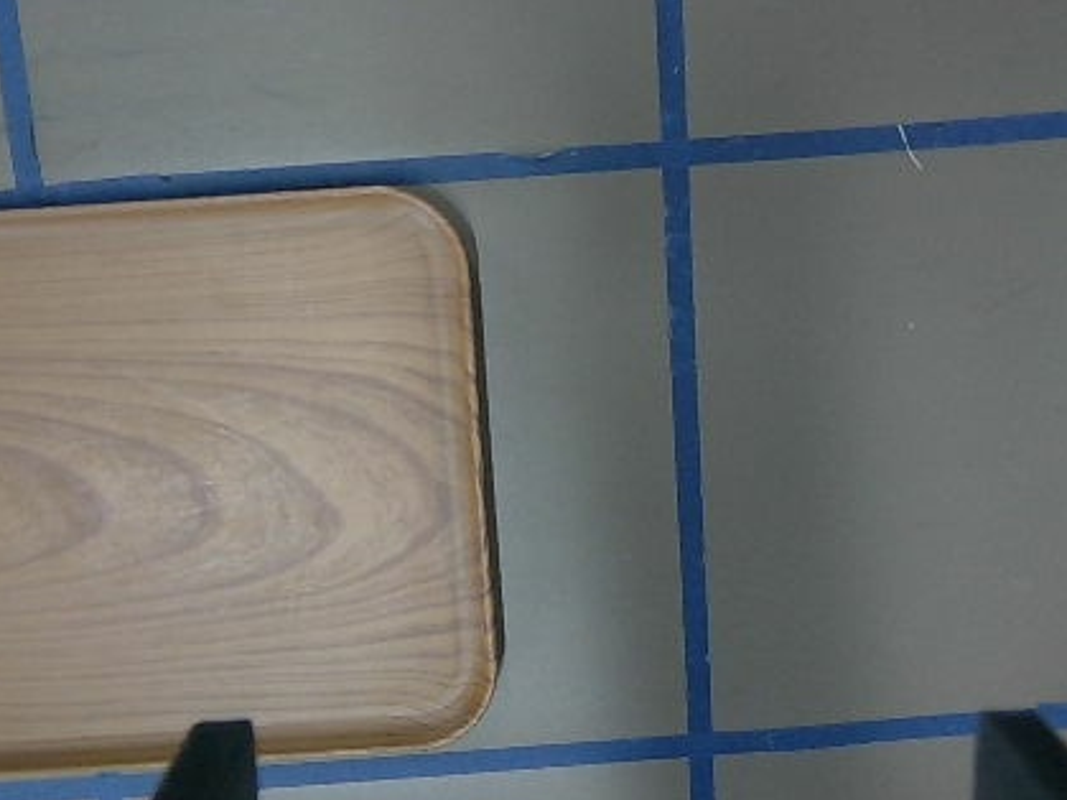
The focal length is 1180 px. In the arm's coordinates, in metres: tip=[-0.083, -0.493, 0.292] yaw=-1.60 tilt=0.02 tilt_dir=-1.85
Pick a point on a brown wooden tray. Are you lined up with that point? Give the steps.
Brown wooden tray: pixel (80, 470)
Where the gripper would land: (536, 378)
Error right in the image ≈ -0.178 m
Error up in the image ≈ -0.031 m
Image right, in the arm's axes = (cos(yaw), sin(yaw)) = (cos(-1.60), sin(-1.60)) = (-0.029, -1.000)
Image up, in the arm's axes = (-sin(yaw), cos(yaw)) = (1.000, -0.029)
Move = error right × image right + error up × image up = -0.178 × (-0.029, -1.000) + (-0.031) × (1.000, -0.029) = (-0.026, 0.179) m
New position = tip + move = (-0.083, -0.493) + (-0.026, 0.179) = (-0.109, -0.314) m
Length of the move = √((-0.026)² + 0.179²) = 0.181 m
Lined up (within 0.02 m)? 0.181 ≥ 0.02, so no
